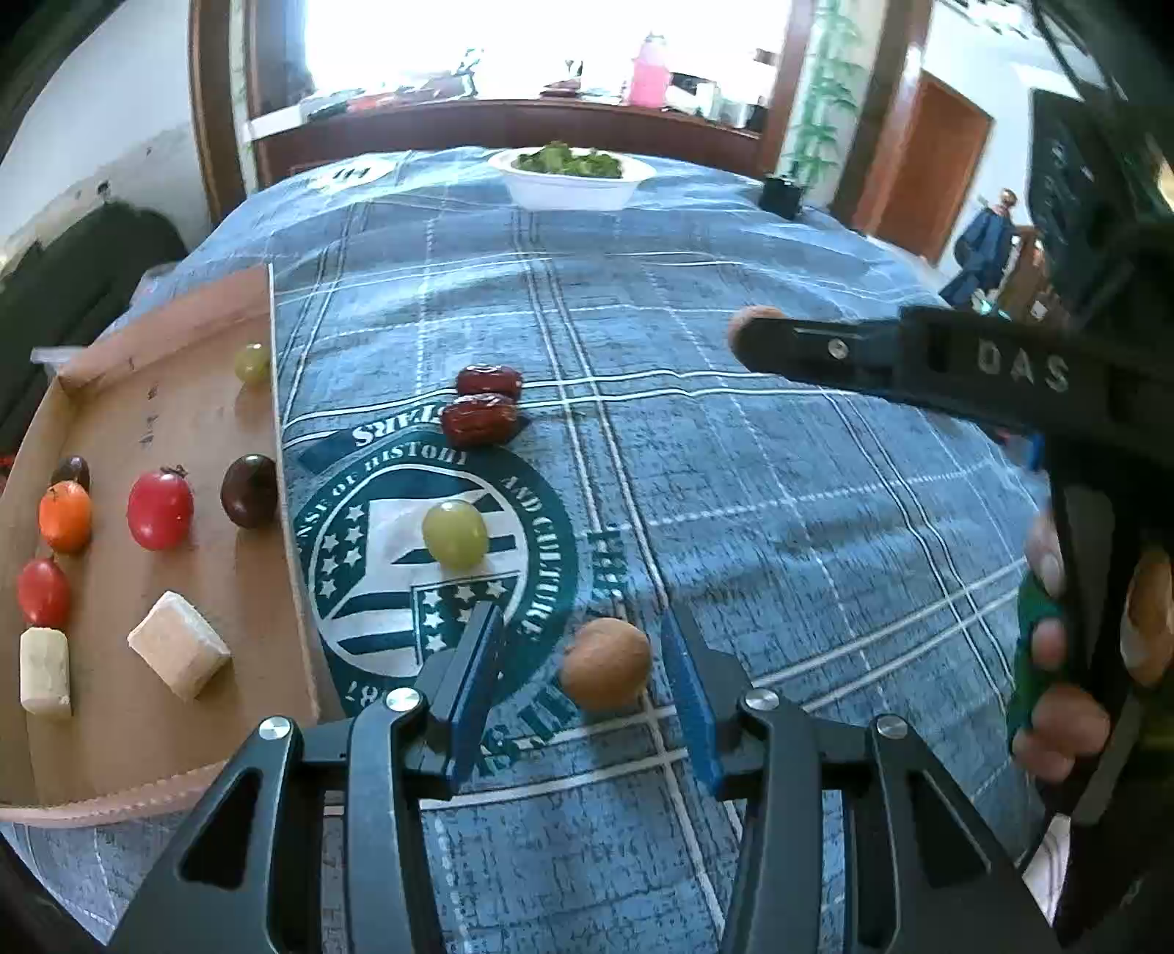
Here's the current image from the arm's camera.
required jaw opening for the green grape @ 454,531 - 2.3 centimetres
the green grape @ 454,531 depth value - 14.1 centimetres
